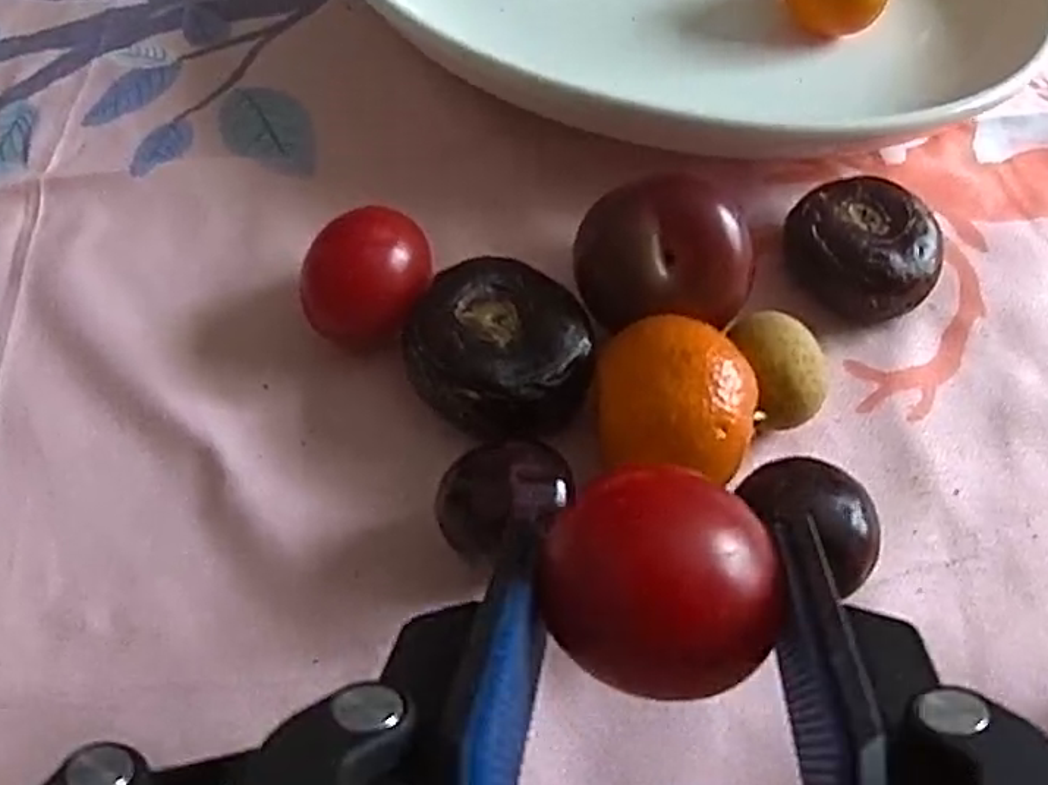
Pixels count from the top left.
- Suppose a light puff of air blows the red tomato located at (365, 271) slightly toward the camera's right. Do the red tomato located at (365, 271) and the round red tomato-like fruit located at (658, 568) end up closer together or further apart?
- Closer together
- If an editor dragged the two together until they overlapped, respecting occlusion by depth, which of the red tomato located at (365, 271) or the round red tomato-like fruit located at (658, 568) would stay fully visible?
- The round red tomato-like fruit
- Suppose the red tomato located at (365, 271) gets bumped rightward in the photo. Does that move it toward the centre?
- Yes
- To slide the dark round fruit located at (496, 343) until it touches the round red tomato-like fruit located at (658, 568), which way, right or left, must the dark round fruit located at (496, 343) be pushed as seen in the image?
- Right
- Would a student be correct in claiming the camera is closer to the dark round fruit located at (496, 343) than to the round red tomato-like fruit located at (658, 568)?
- No
